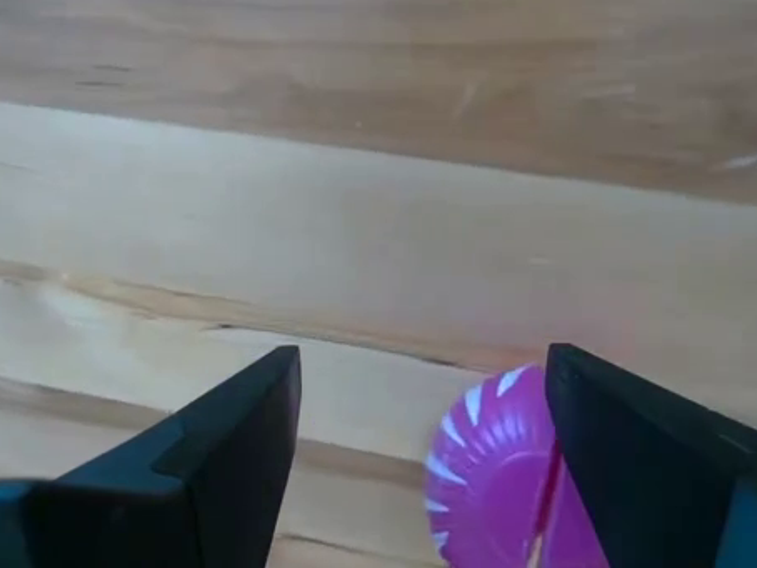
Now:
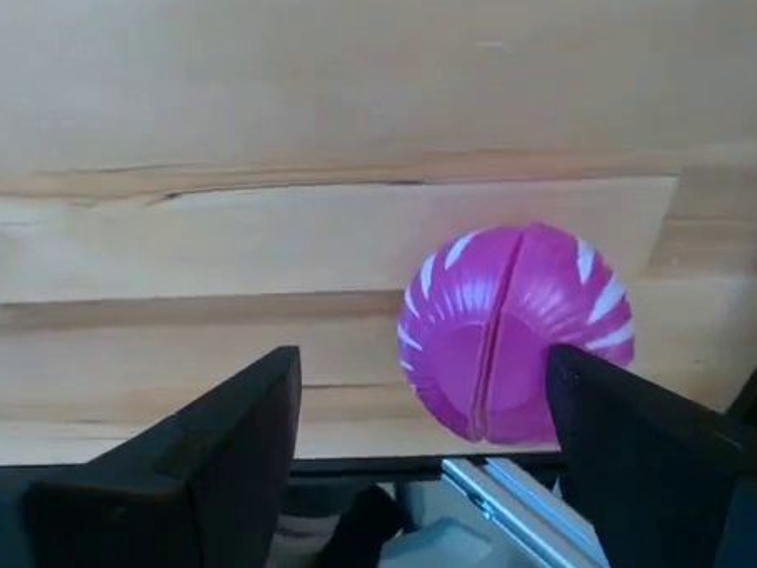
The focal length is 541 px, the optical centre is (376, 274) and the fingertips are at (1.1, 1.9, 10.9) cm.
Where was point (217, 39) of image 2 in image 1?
[300, 207]
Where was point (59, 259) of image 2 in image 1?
[105, 357]
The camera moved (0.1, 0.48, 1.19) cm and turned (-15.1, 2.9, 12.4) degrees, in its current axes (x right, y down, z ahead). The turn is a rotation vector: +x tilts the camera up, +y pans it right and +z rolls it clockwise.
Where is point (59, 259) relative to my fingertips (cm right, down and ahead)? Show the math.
Same point in image 1: (105, 357)
Lens distortion: small
Corrected for the turn = (105, 357) rotated by (15.1, -2.9, -12.4) degrees = (85, 275)
Parallax in x = 85 − 59 = 26 px
Pixels from centre = 85 − 376 = -291 px
Depth = (focal length × move right − pixels from centre × move ahead) / parallax = (541 × 0.1 − (-291) × 1.19) / 26 = (54.1 − (-346.29)) / 26 = 400.39 / 26 = 15.4 cm
Right of the camera = (x − centre x) × depth / focal length = (59 − 376) × 15.4 / 541 = -9.0 cm
Down from the camera = (y − centre y) × depth / focal length = (259 − 274) × 15.4 / 541 = -0.4 cm
From the fingertips = (right, down, depth) − fingertips = (-9.0, -0.4, 15.4) − (1.1, 1.9, 10.9) = (-10.1, -2.3, 4.5) cm
Between the fingers? no
